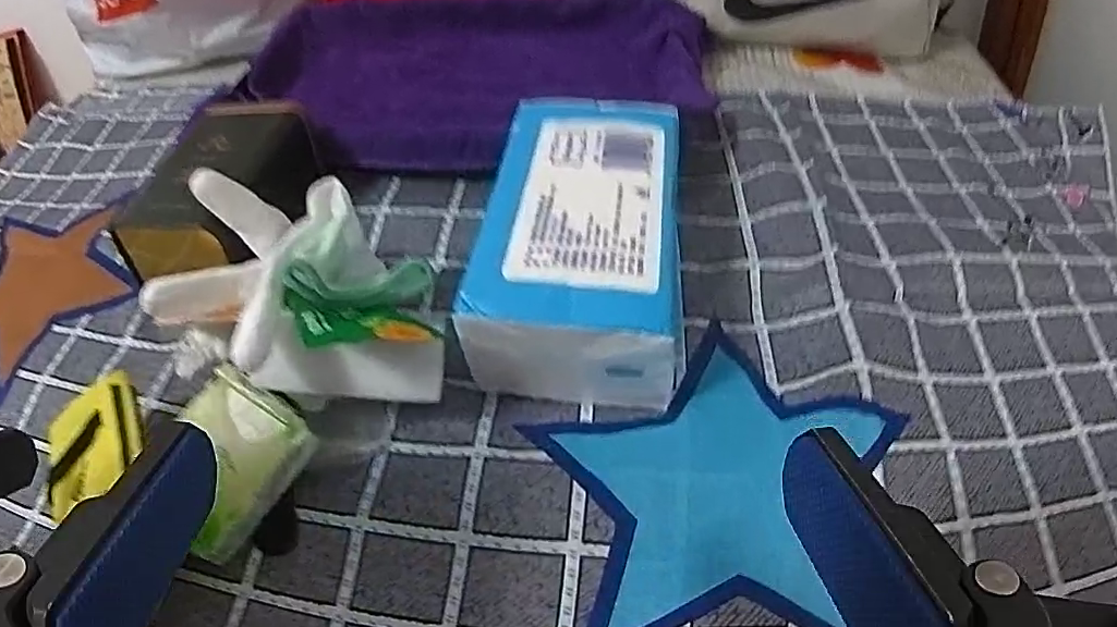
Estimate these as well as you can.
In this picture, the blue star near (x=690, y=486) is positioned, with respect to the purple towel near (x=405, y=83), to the right.
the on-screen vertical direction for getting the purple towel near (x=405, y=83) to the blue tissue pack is down
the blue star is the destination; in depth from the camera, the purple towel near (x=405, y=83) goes closer
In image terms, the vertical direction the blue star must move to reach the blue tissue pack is up.
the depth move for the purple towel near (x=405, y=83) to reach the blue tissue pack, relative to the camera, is closer
